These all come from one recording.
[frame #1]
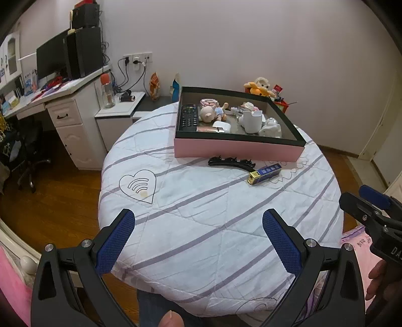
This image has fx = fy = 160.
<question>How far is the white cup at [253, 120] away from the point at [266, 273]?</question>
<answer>30.8 cm.</answer>
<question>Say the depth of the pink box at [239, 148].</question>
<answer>28.1 cm.</answer>
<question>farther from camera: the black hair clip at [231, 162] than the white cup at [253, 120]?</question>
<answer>No.</answer>
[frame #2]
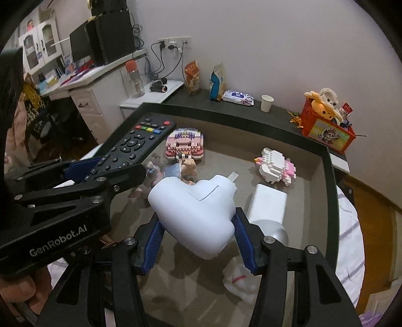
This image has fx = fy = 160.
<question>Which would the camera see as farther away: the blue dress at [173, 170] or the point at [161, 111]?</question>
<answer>The point at [161, 111].</answer>
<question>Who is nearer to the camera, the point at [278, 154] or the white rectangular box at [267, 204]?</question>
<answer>The white rectangular box at [267, 204].</answer>
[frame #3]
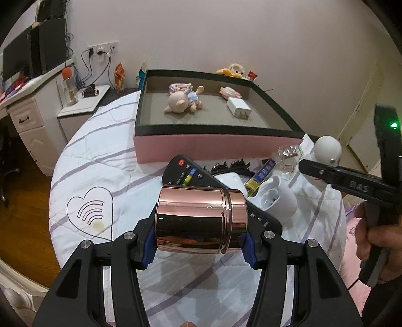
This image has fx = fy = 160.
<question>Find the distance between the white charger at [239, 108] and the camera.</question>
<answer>29.9 cm.</answer>
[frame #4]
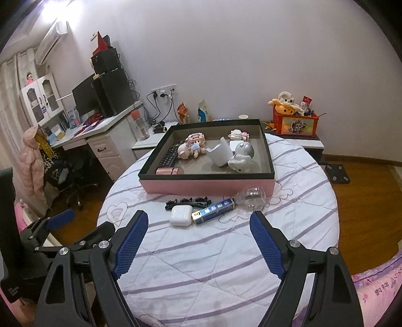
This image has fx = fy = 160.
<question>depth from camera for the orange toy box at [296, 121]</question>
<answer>86.1 cm.</answer>
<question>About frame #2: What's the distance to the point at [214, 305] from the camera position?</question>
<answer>11.1 cm.</answer>
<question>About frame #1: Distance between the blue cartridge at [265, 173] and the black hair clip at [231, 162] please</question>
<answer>6.7 cm.</answer>
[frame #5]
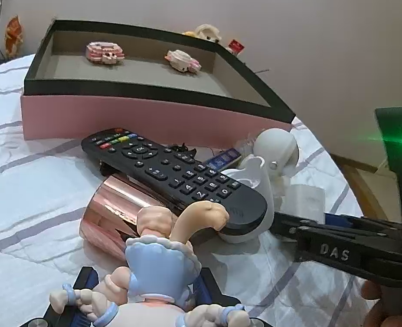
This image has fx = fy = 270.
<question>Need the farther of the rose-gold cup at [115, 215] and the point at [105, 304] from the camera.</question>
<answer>The rose-gold cup at [115, 215].</answer>
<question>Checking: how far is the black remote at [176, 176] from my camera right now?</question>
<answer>16.8 cm.</answer>
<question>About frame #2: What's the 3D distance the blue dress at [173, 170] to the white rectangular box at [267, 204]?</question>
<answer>10.7 cm.</answer>
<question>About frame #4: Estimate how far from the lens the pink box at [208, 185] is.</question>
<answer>29.2 cm.</answer>
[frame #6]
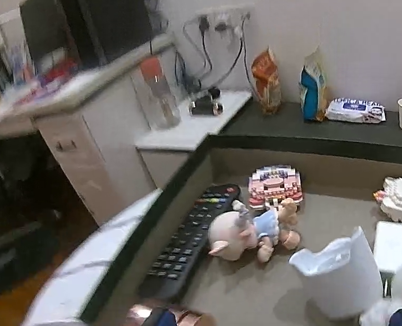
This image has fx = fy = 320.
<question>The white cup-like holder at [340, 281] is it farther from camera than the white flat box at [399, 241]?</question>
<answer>No.</answer>
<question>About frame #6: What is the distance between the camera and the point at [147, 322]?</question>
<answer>10.0 cm.</answer>
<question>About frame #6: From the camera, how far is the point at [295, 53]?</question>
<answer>106.8 cm.</answer>
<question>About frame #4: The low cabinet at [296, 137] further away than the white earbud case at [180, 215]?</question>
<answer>Yes.</answer>
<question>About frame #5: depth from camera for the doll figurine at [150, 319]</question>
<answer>7.4 cm.</answer>
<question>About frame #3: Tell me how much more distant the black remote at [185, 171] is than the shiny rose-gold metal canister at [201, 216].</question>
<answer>8.6 cm.</answer>
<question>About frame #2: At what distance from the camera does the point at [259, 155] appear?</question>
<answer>20.4 cm.</answer>
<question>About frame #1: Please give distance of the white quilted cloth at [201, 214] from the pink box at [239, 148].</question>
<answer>14.0 cm.</answer>
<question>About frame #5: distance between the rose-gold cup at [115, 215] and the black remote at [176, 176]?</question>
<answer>4.8 cm.</answer>
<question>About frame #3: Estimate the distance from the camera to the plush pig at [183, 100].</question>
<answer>25.6 cm.</answer>
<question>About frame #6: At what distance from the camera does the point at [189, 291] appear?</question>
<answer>26.1 cm.</answer>
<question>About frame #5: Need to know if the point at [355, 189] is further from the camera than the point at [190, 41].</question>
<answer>Yes.</answer>
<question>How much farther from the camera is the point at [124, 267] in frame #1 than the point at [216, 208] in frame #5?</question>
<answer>5.3 cm.</answer>
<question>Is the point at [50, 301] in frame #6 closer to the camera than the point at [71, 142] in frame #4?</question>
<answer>Yes.</answer>
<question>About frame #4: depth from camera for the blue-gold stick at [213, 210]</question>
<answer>26.8 cm.</answer>
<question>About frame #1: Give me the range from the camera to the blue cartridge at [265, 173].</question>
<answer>26.1 cm.</answer>
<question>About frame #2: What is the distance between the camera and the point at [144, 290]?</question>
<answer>12.0 cm.</answer>
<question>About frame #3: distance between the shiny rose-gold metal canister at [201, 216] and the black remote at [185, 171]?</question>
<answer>9.0 cm.</answer>
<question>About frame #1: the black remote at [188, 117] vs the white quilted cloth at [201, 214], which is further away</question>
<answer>The black remote.</answer>
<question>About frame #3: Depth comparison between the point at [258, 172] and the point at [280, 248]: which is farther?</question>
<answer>The point at [258, 172].</answer>
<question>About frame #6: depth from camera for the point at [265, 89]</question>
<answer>108.1 cm.</answer>
